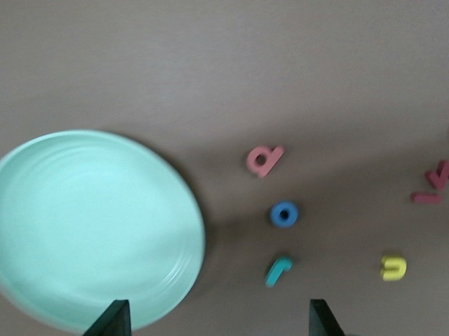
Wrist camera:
> State the gripper-frame displacement from the fingertips to the green plate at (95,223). Use centimetres. Format: JSON Use signs: + is right and down and forward.
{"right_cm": -12.8, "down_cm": -2.0, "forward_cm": 12.6}
